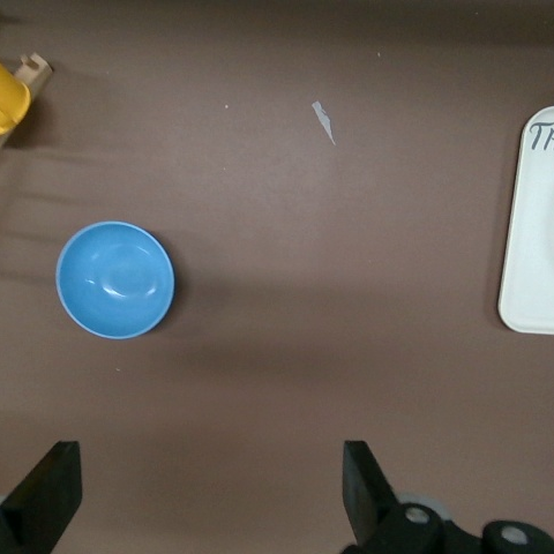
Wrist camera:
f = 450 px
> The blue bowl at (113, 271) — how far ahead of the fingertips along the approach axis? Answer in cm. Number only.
38.1
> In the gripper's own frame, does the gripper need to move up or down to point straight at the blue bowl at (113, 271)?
up
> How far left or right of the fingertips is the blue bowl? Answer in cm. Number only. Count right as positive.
-14.5
